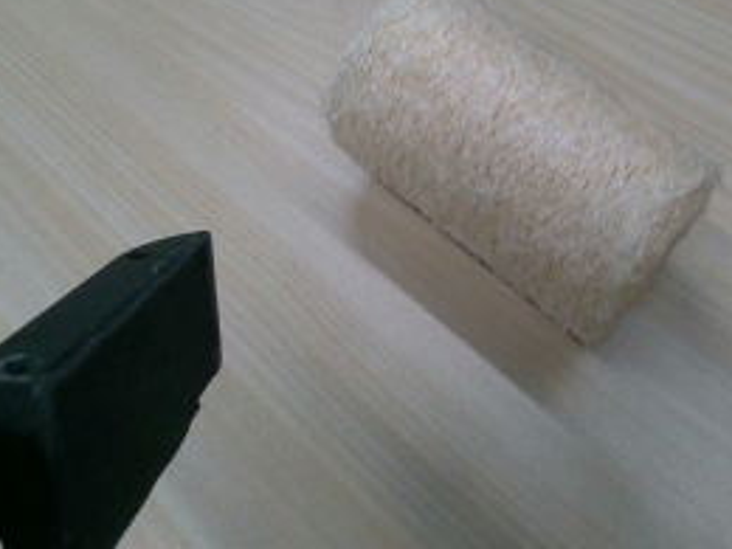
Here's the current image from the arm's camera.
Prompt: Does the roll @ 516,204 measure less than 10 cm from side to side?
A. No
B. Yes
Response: B.

